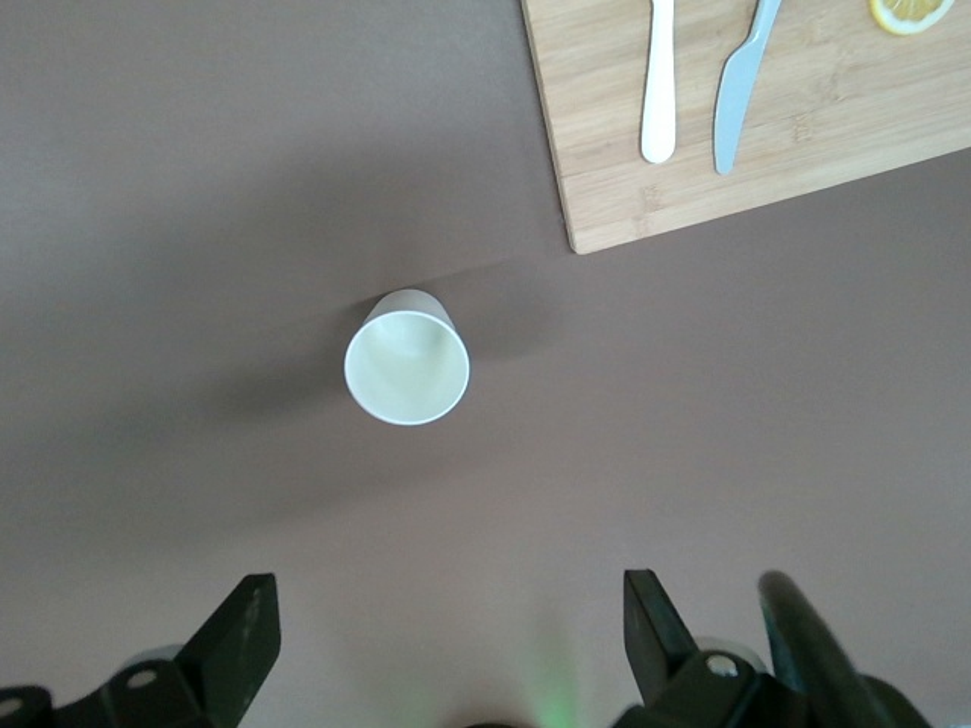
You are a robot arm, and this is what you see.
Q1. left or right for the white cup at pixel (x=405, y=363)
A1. left

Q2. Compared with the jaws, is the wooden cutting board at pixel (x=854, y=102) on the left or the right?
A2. right

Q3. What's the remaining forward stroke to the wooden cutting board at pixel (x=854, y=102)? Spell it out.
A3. ten inches

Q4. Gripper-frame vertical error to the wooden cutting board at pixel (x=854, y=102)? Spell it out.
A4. up eight inches

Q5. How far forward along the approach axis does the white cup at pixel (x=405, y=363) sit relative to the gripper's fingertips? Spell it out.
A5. eleven inches

